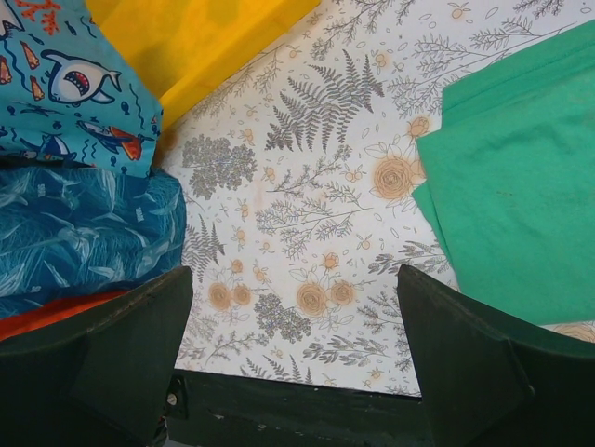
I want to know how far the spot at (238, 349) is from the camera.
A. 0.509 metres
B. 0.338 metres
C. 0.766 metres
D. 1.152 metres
A. 0.509 metres
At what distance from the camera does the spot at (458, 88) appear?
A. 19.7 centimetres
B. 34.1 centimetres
B. 34.1 centimetres
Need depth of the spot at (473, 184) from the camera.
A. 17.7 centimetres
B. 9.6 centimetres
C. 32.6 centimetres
C. 32.6 centimetres
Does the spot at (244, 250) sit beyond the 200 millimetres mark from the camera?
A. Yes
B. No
A. Yes
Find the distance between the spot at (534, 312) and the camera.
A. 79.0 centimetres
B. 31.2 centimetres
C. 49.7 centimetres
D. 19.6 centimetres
B. 31.2 centimetres
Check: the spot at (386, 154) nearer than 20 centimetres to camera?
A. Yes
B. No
B. No
